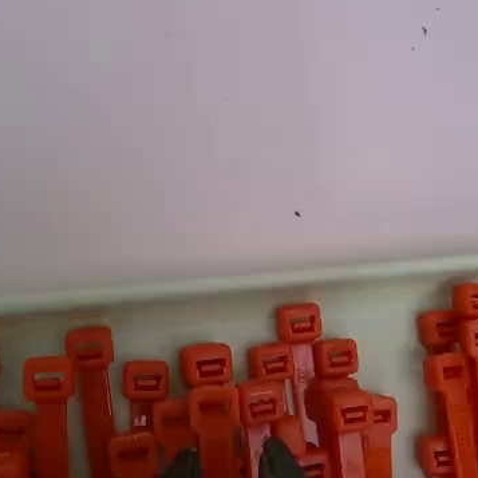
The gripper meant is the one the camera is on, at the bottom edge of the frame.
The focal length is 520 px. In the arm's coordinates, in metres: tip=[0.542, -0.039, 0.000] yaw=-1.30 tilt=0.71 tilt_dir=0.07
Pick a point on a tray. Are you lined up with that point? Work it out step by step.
Tray: pixel (371, 303)
Going straight down, the gripper lands at: (224, 465)
Gap right in the picture ≈ 0.037 m
Gap up in the picture ≈ 0.034 m
Picture right, in the arm's axes = (cos(yaw), sin(yaw)) = (cos(-1.30), sin(-1.30)) = (0.267, -0.964)
Picture up, in the arm's axes = (-sin(yaw), cos(yaw)) = (0.964, 0.267)
Move = gap right × picture right + gap up × picture up = 0.037 × (0.267, -0.964) + 0.034 × (0.964, 0.267) = (0.043, -0.027) m
Goal = tip + move = (0.542, -0.039) + (0.043, -0.027) = (0.585, -0.066) m
Length of the move = √(0.043² + (-0.027)²) = 0.051 m
Lined up (within 0.02 m)? 0.051 ≥ 0.02, so no
